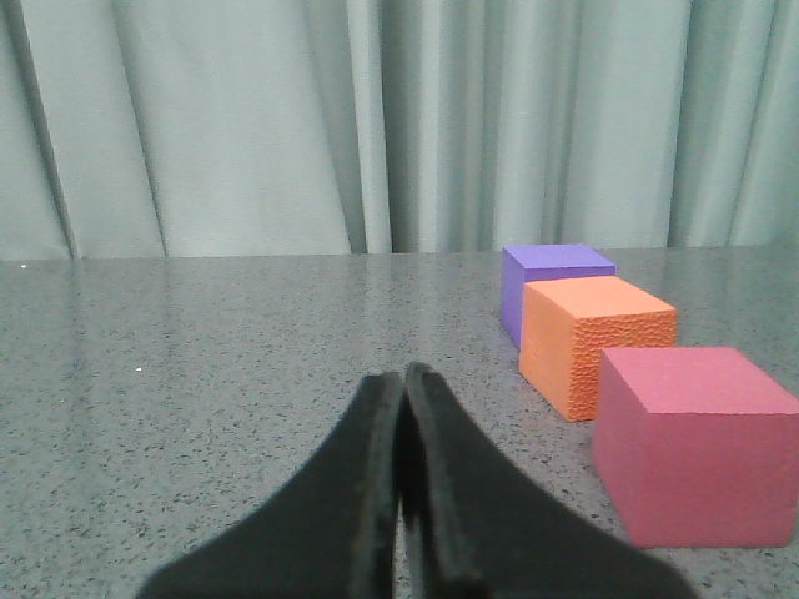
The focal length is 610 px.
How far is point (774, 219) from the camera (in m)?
0.689
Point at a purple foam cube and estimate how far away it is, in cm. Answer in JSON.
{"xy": [564, 261], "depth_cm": 41.6}
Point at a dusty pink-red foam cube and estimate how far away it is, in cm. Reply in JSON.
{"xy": [697, 429], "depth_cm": 22.4}
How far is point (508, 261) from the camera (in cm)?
44.3
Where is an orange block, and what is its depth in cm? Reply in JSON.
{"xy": [587, 315], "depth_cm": 31.5}
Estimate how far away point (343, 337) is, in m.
0.443
